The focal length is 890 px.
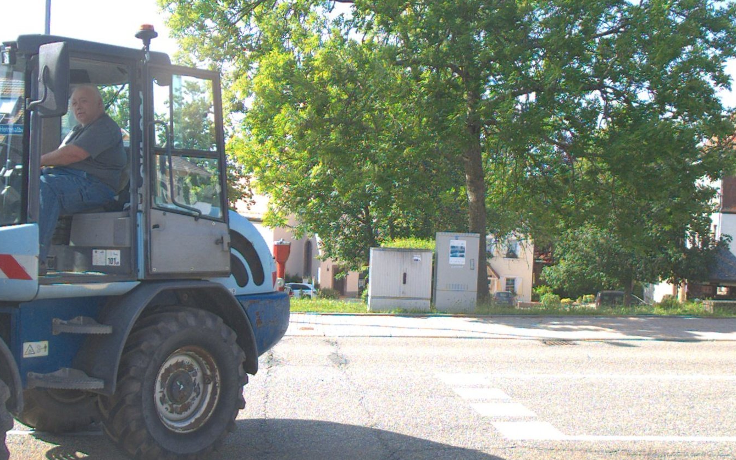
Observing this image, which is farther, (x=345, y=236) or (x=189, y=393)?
(x=345, y=236)

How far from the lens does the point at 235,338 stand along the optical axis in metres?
6.03

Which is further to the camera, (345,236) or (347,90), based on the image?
(345,236)

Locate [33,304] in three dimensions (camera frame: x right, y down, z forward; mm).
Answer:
(-2283, 483, 5988)

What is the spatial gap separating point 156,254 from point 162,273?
5.1 inches

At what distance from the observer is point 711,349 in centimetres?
1281

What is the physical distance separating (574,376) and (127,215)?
5955 millimetres

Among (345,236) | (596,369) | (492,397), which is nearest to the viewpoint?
(492,397)

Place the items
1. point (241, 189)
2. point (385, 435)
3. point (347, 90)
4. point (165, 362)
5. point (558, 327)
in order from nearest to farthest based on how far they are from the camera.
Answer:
point (165, 362), point (241, 189), point (385, 435), point (558, 327), point (347, 90)

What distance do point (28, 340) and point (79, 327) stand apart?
340mm

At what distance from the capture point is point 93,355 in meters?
5.75

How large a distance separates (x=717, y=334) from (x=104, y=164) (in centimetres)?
1134

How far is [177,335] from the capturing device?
18.7ft

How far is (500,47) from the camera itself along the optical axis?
16531mm

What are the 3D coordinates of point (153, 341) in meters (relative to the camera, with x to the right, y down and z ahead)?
(-1.38, 0.69, 5.68)

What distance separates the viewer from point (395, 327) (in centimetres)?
1399

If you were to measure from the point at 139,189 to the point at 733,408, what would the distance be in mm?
5829

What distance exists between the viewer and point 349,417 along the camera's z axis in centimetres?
758

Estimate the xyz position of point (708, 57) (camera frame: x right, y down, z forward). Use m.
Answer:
(7.30, -3.53, 19.31)

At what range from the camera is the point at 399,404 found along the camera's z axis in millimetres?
8242

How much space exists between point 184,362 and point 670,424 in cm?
430

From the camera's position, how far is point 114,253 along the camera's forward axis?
5824mm

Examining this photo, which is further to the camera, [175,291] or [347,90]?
[347,90]
